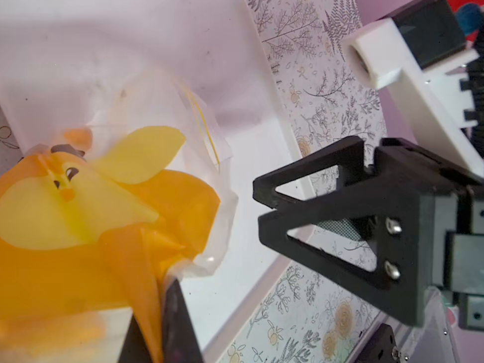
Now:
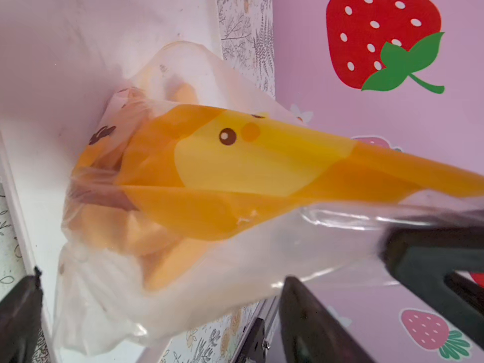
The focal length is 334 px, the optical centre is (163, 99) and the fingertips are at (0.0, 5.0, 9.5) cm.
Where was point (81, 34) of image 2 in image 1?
[101, 85]
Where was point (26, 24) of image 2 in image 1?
[53, 92]
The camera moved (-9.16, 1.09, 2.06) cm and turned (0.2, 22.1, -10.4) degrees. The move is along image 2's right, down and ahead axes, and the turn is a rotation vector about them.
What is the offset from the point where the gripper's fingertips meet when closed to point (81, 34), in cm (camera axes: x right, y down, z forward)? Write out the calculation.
In image 1: (101, 85)
Lens distortion: small
With the camera's turn undone = (101, 85) rotated by (-0.2, -22.1, 10.4) degrees = (-45, 58)
Parallax in x = -45 - 81 = -126 px
Pixels from centre = -45 - 163 = -208 px
Depth = (focal length * move right - pixels from centre * move ahead) / parallax = (334 * (-9.16) - (-208) * 2.06) / (-126) = (-3059.44 - (-428.48)) / (-126) = -2630.96 / (-126) = 20.9 cm
Right of the camera: about -5.2 cm
Down from the camera: about -3.8 cm
Offset = (right, down, depth) - fingertips = (-5.2, -3.8, 20.9) - (0.0, 5.0, 9.5) = (-5.2, -8.8, 11.4) cm
If I closed now, would that point be between the fingertips? no
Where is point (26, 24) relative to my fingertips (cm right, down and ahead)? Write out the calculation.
In image 1: (53, 92)
Lens distortion: small
With the camera's turn undone = (53, 92) rotated by (-0.2, -22.1, 10.4) degrees = (-115, 53)
Parallax in x = -115 - 26 = -141 px
Pixels from centre = -115 - 163 = -278 px
Depth = (focal length * move right - pixels from centre * move ahead) / parallax = (334 * (-9.16) - (-278) * 2.06) / (-141) = (-3059.44 - (-572.68)) / (-141) = -2486.76 / (-141) = 17.6 cm
Right of the camera: about -7.3 cm
Down from the camera: about -3.8 cm
Offset = (right, down, depth) - fingertips = (-7.3, -3.8, 17.6) - (0.0, 5.0, 9.5) = (-7.3, -8.8, 8.1) cm
If I closed now, would that point be between the fingertips? no
